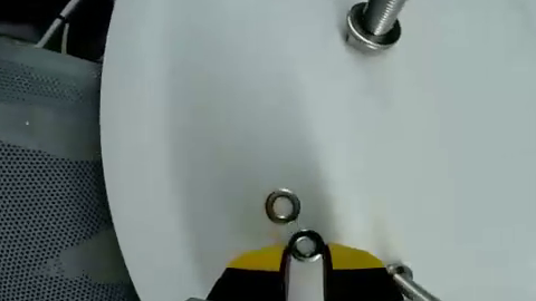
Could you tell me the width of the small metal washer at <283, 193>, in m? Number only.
0.019

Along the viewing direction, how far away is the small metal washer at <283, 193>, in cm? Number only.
12.8

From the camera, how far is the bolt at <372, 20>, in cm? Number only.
12.2

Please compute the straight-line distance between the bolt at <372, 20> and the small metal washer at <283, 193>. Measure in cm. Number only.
11.4

